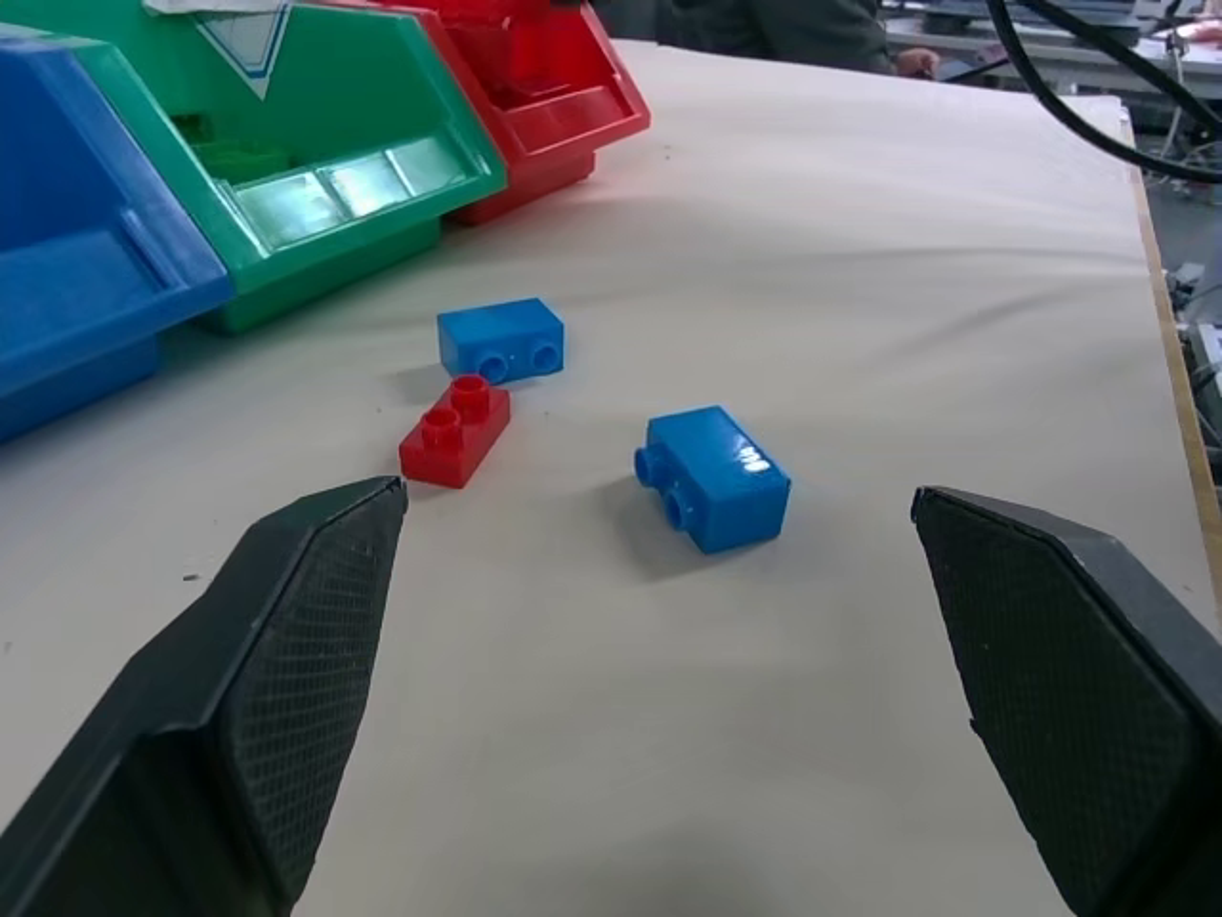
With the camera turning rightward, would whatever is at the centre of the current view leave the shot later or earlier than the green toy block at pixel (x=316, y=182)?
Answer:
later
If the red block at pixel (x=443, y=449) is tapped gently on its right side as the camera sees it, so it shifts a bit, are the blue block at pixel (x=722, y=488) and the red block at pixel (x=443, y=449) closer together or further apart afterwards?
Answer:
further apart
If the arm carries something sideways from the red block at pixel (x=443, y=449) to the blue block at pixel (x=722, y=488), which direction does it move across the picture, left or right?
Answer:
right
